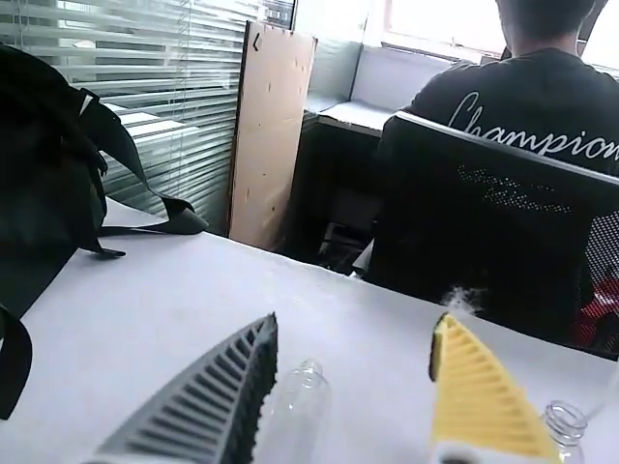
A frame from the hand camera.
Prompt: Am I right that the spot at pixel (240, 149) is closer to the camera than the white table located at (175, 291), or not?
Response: no

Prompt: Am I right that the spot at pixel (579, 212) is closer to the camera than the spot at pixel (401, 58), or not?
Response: yes

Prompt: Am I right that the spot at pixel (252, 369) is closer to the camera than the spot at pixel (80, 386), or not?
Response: yes

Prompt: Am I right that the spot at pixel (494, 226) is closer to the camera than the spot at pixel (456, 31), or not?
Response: yes

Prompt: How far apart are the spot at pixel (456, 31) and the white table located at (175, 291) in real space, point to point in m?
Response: 1.901 m

